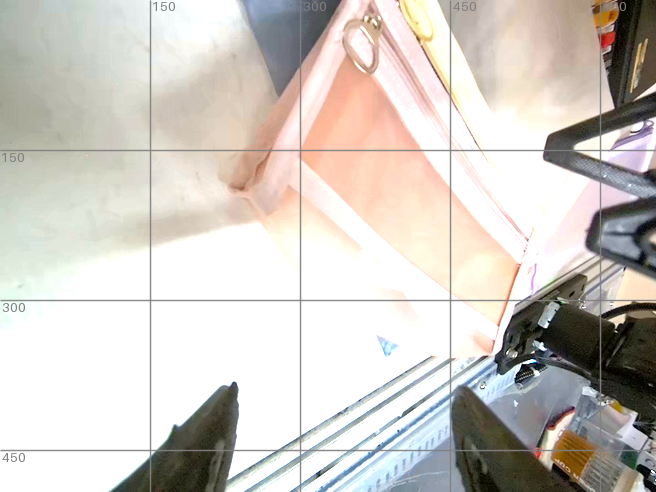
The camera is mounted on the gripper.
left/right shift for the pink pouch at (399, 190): 3.2cm to the right
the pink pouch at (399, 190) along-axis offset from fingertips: 9.4cm
